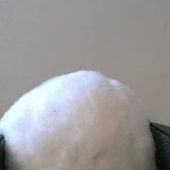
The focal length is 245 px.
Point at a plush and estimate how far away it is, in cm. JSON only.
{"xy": [78, 154], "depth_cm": 11.4}
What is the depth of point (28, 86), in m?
0.20
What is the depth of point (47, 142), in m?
0.12
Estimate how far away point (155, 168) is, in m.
0.13
